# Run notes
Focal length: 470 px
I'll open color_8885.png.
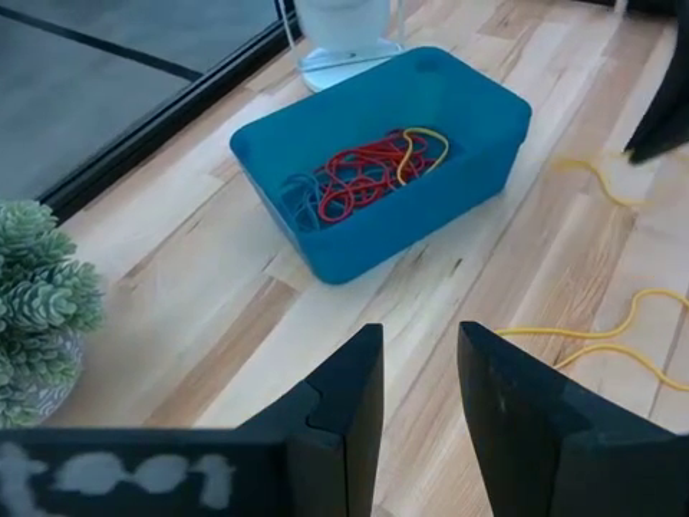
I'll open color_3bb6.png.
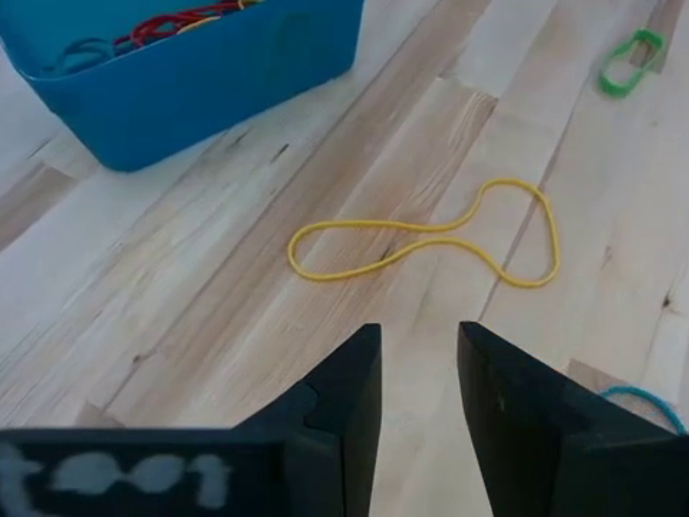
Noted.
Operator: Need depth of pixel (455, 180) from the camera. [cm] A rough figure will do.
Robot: 25
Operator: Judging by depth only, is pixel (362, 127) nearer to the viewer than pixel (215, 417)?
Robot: no
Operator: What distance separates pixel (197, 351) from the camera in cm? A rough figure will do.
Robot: 21
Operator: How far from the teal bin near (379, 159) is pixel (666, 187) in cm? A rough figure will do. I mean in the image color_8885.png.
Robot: 22
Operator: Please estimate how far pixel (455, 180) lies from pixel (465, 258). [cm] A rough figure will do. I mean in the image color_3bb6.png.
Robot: 5
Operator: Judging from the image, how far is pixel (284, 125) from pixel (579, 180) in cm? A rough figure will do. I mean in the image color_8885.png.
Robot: 23
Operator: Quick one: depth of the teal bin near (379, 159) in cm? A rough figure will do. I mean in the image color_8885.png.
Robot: 38
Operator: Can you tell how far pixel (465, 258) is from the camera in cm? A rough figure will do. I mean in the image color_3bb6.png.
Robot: 23
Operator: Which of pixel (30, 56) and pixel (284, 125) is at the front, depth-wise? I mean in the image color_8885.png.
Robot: pixel (284, 125)
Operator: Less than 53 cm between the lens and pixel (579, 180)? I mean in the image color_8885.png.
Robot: yes
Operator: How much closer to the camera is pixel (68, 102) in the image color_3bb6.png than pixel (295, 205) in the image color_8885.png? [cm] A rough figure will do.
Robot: 15
